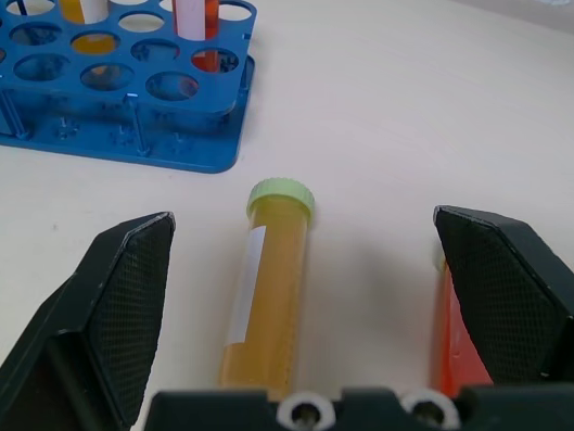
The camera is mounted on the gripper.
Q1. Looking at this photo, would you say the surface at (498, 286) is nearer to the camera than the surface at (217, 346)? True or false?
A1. true

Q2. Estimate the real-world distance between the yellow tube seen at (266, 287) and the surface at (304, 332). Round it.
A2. 3 centimeters

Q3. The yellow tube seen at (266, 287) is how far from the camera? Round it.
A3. 18 centimeters

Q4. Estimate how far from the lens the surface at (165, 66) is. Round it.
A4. 24 centimeters

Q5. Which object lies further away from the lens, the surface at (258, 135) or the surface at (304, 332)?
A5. the surface at (258, 135)

